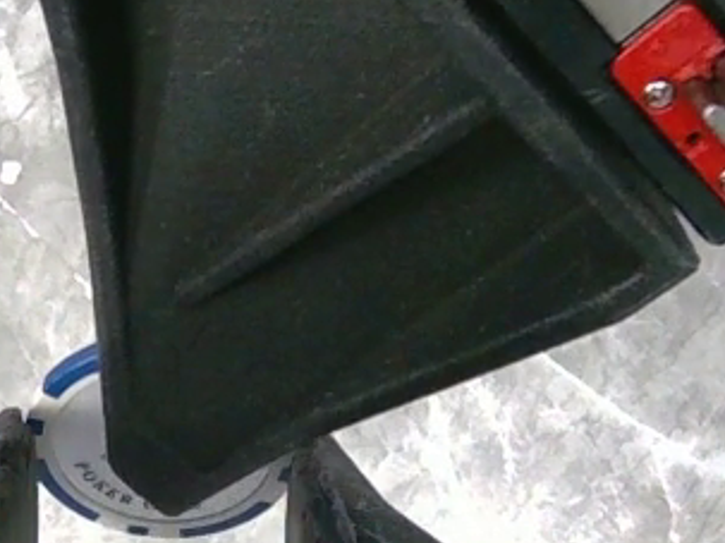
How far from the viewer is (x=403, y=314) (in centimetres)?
10.6

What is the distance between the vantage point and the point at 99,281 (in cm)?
11.8

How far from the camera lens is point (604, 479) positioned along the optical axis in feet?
1.007

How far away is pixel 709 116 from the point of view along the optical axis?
8.2cm

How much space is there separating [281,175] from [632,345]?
0.223 meters

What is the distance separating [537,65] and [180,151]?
0.126 feet

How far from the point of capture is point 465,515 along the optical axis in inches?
12.11

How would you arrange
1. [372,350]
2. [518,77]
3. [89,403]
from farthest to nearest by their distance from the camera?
[89,403] > [372,350] > [518,77]

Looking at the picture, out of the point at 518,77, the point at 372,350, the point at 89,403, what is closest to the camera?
the point at 518,77

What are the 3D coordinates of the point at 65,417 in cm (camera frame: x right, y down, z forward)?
(-4.1, 2.0, 13.7)

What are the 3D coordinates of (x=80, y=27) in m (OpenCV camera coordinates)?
(-0.027, -0.023, 0.097)

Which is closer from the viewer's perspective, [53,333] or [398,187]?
[398,187]

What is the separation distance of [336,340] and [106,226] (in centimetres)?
2.8

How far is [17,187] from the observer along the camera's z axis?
308 mm

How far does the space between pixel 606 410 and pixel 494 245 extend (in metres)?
0.220

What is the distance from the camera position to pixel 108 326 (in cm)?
12.0

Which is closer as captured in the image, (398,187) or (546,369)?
(398,187)

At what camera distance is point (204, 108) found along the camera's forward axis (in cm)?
10.2

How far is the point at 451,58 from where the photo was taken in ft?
0.294

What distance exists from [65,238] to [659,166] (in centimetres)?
25.0

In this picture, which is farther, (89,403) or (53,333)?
(53,333)

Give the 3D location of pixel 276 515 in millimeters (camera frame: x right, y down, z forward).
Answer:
(-27, 74, 309)
